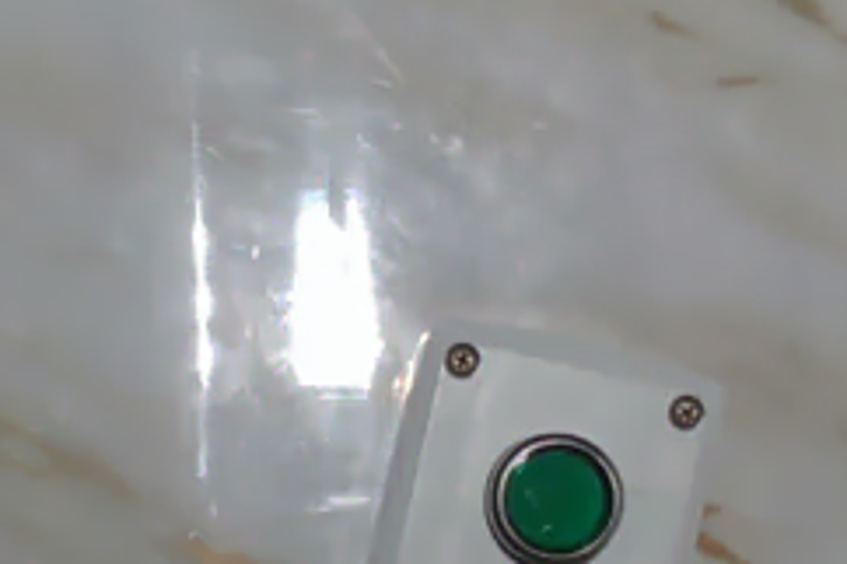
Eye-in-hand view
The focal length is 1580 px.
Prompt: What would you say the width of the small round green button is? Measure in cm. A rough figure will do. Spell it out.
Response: two centimetres

